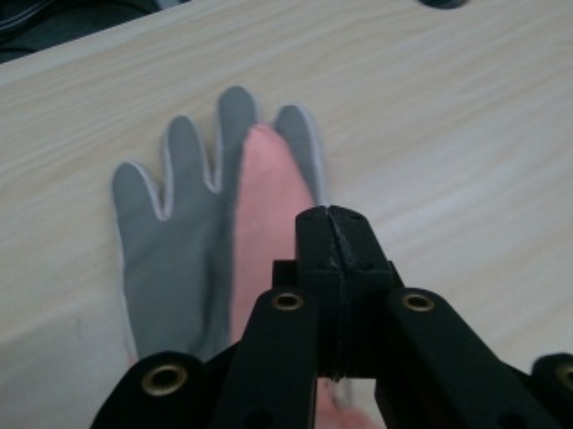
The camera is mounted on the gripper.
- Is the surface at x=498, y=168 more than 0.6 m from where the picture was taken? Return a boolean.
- false
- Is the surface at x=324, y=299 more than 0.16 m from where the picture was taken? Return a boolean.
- false
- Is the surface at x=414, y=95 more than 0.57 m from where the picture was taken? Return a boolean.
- false
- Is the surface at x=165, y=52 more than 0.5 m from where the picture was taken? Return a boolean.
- false
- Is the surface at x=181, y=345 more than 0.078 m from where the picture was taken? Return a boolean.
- true
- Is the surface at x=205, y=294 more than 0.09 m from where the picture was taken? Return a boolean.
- true
